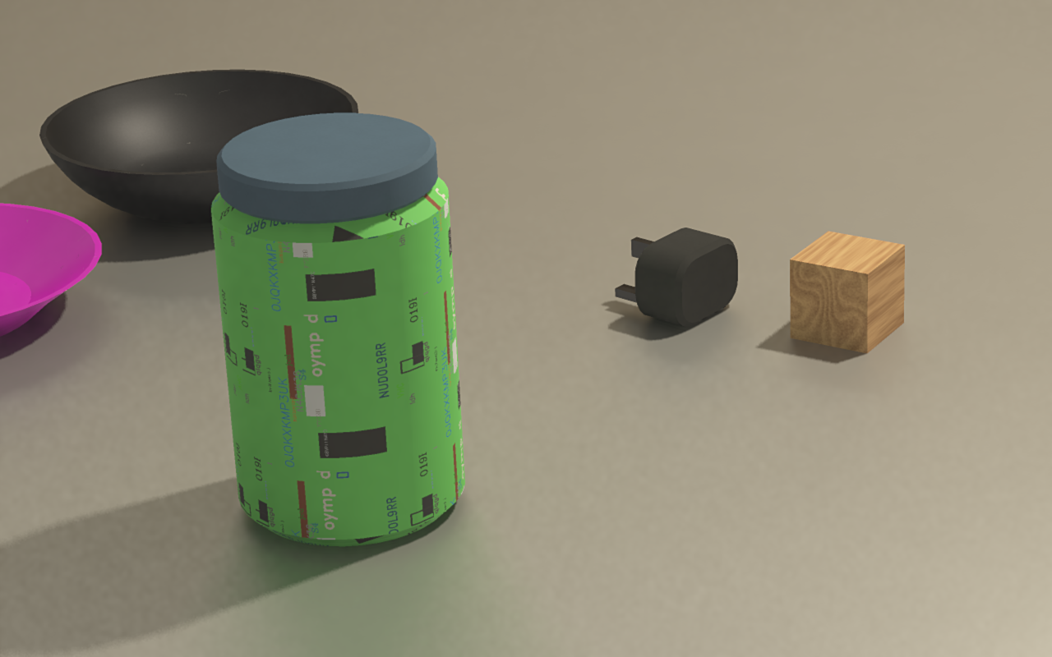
Give the depth of the charger seen at (x=682, y=276) relative to the camera. Roughly is fine. 1169 millimeters.
Say which is nearer to the lens: the cube seen at (x=846, y=291) or the jar seen at (x=339, y=328). The jar.
Distance of the spot at pixel (x=496, y=121) from the lens? Roughly is fine. 1444 millimeters.
Estimate how far from the lens the bowl seen at (x=173, y=135) is. Roughly is fine. 1400 millimeters.
